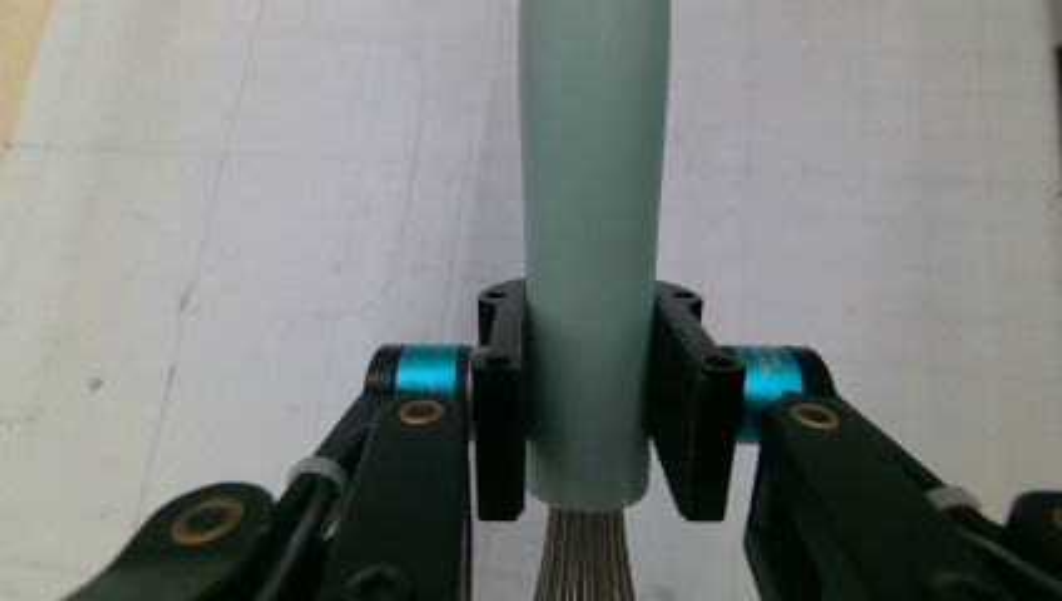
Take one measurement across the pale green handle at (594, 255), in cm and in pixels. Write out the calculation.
Physical size ≈ 2.1 cm
Edge pixels: (527, 255), (654, 255)
Size in the image = 654 - 527 = 127 px
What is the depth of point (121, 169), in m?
0.28
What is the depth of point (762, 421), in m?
0.07
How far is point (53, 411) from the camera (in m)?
0.25
